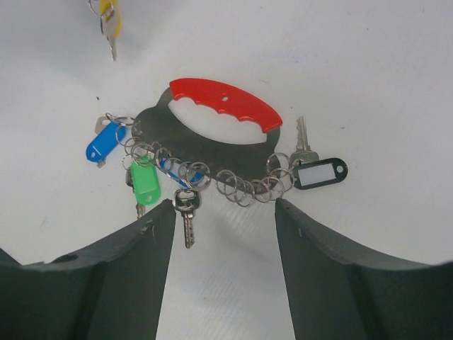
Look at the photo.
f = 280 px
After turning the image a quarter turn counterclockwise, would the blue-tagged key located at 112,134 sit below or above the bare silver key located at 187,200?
below
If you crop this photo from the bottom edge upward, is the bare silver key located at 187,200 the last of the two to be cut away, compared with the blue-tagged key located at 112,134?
no
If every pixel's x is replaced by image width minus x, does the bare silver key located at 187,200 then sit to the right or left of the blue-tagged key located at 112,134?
left
